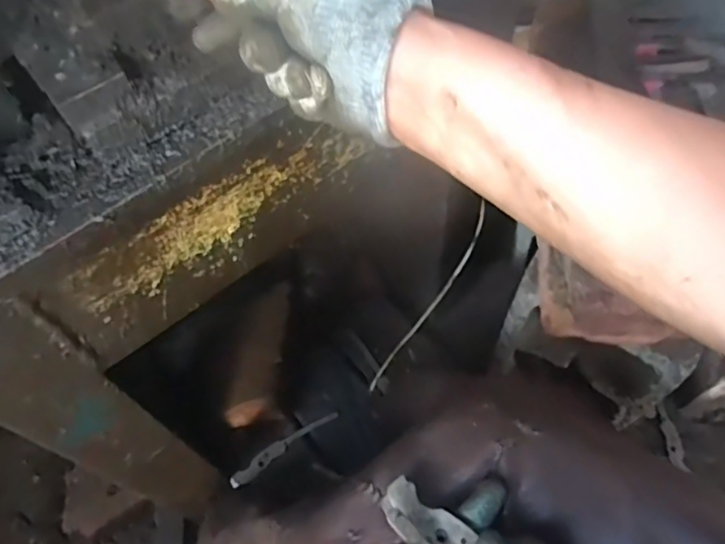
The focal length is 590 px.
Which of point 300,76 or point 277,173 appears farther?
point 277,173

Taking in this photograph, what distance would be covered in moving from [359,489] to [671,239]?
280mm

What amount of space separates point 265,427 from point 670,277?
0.75m

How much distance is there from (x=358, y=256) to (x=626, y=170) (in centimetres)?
79.2

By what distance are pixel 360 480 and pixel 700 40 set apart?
0.48 metres

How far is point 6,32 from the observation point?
34.3cm

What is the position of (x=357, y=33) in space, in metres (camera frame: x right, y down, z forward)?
(-0.002, -0.107, 0.266)

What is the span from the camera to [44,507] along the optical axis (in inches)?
36.51

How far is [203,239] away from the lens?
0.47 m

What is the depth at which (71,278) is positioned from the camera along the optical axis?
40.9 cm

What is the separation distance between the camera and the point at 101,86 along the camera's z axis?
337 mm

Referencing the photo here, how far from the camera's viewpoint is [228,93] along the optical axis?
0.39 m

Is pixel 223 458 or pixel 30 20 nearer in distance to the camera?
pixel 30 20

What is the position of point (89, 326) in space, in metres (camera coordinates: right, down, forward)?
(-0.208, 0.042, 0.453)

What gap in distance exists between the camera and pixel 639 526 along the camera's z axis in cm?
38.3

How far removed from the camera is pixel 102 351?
0.48 metres

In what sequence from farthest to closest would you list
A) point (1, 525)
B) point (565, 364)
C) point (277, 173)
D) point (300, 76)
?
point (1, 525), point (565, 364), point (277, 173), point (300, 76)

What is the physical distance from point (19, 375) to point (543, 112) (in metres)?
0.40

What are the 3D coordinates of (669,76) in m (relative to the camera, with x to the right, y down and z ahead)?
(0.271, -0.173, 0.524)

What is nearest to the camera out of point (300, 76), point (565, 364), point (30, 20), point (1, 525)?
point (300, 76)

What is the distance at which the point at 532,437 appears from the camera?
0.42 m

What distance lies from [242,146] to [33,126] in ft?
0.43

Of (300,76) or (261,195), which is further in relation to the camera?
(261,195)
